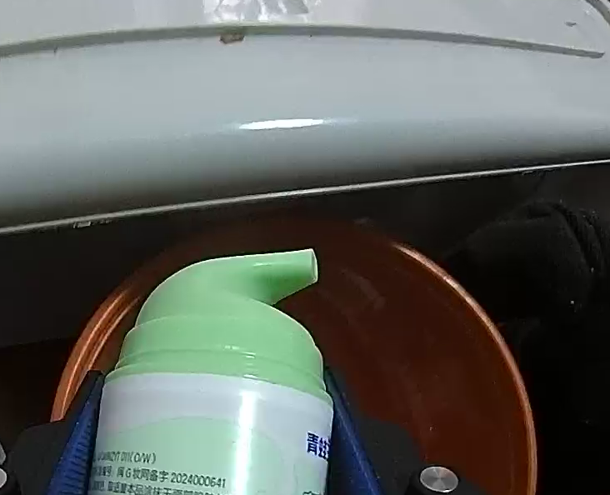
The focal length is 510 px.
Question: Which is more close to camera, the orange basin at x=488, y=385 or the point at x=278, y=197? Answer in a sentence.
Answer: Out of the orange basin at x=488, y=385 and the point at x=278, y=197, closest to the camera is the point at x=278, y=197.

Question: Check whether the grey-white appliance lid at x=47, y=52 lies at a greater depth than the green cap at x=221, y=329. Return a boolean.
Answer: True

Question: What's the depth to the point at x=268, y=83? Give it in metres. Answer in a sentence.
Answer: Relative to the camera, the point at x=268, y=83 sits at a depth of 0.187 metres.

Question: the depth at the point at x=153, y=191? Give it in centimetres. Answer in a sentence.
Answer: The range from the camera to the point at x=153, y=191 is 16.2 centimetres.

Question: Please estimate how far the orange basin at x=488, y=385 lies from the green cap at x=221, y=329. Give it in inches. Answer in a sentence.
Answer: The distance separating the orange basin at x=488, y=385 and the green cap at x=221, y=329 is roughly 8.7 inches.

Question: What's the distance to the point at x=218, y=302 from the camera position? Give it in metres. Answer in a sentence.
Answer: The estimated depth of the point at x=218, y=302 from the camera is 0.098 metres.

